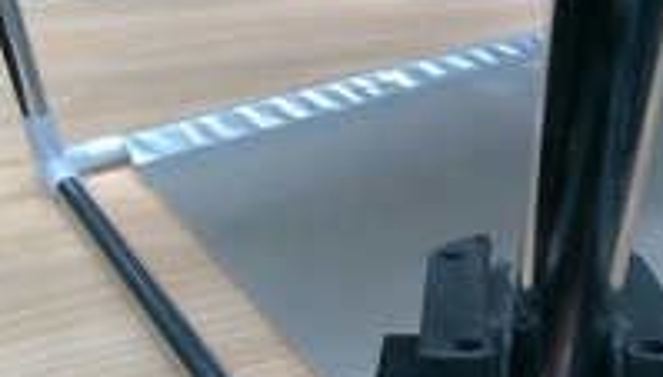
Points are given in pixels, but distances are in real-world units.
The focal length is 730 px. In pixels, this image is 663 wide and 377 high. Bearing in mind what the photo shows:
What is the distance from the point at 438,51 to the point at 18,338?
27.6 cm

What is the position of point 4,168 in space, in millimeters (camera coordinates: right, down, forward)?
(-129, -7, 321)

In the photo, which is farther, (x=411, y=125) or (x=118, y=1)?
(x=118, y=1)

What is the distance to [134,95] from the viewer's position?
0.38 m

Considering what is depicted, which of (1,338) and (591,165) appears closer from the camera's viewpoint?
(591,165)

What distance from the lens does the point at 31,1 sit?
517 mm

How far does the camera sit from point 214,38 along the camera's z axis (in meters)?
0.45

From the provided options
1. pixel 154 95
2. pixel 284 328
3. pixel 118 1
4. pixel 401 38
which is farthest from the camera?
pixel 118 1

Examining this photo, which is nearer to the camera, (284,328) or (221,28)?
(284,328)

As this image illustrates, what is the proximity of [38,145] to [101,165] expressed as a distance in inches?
0.96

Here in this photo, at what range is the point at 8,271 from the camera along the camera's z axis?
260 millimetres

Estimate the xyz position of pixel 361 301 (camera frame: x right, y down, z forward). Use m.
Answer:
(0.010, 0.037, 0.235)

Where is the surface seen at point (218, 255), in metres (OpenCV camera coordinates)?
(-0.038, 0.024, 0.261)

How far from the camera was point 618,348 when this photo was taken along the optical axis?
0.07 meters

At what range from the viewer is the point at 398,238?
0.26 metres

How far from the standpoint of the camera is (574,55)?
6.6 centimetres

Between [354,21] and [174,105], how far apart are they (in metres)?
0.15

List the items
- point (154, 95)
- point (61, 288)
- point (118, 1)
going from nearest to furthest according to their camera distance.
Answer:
1. point (61, 288)
2. point (154, 95)
3. point (118, 1)

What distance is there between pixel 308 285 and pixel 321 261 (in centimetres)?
1.3

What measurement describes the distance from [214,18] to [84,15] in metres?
0.08

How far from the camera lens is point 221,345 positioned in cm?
22.2

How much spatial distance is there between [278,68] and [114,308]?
7.88 inches

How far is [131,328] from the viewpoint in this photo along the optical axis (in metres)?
0.23
